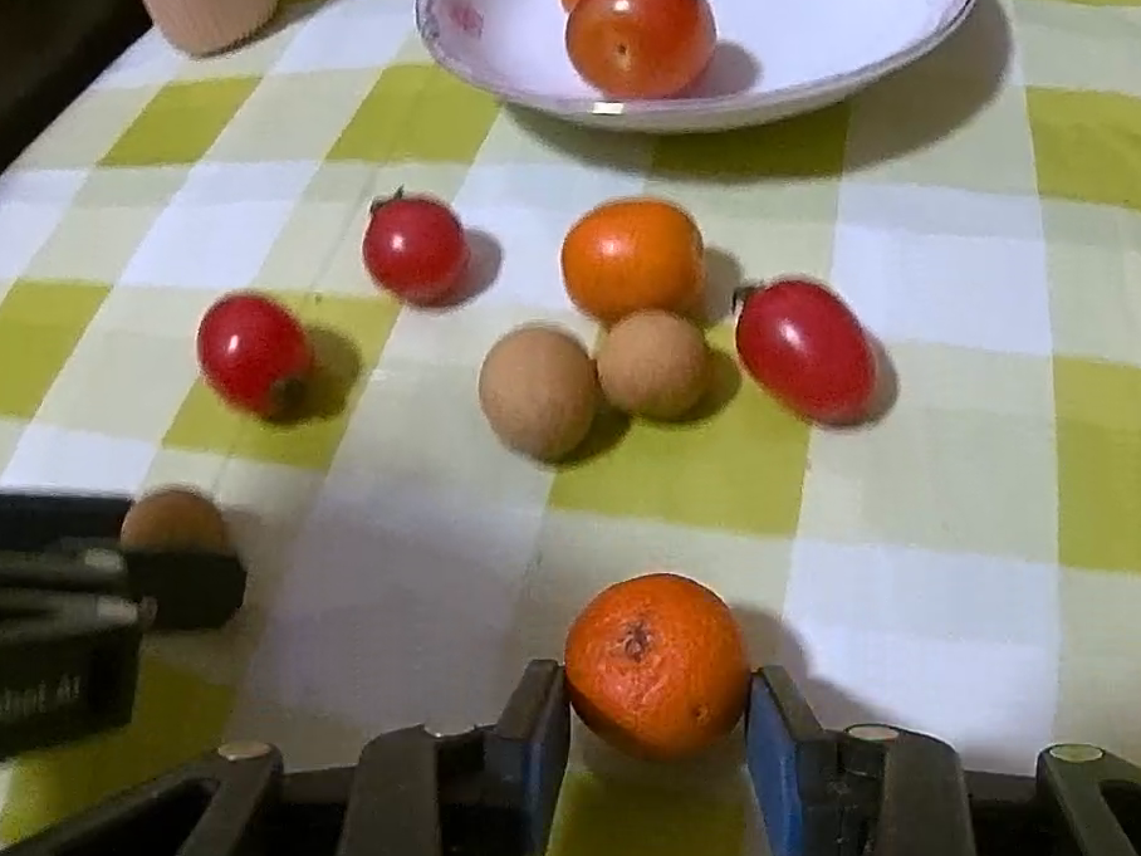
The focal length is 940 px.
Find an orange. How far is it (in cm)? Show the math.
Location: (654, 654)
Opposite edges: (634, 578), (679, 758)
Span in the image = sqrt((679 - 634)^2 + (758 - 578)^2) = 186 px
Real span ≈ 2.9 cm
Distance from the camera = focal length * real span / span in the image = 940 * 2.9 / 186 = 14.7 cm
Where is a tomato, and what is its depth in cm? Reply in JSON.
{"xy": [640, 35], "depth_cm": 24.2}
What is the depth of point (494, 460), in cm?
21.8
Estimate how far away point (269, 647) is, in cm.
19.6
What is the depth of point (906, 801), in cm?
8.2
